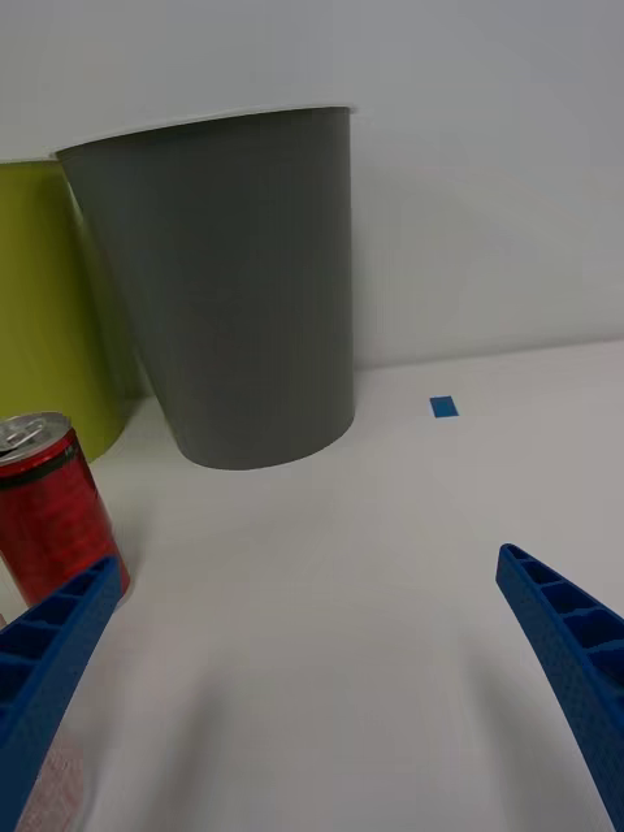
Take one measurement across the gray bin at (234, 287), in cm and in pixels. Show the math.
Actual span ~ 22.6 cm
Opposite edges: (202, 121), (251, 468)
Span in pixels = sqrt((251 - 202)**2 + (468 - 121)**2) = 350 px
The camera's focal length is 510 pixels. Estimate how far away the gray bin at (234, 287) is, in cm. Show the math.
Depth = focal length * actual span / span in pixels = 510 * 22.6 / 350 = 32.9 cm
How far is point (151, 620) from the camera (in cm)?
26.4
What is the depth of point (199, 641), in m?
0.248
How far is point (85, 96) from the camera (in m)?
0.408
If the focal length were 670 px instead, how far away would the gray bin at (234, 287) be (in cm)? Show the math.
Depth = focal length * actual span / span in pixels = 670 * 22.6 / 350 = 43.3 cm
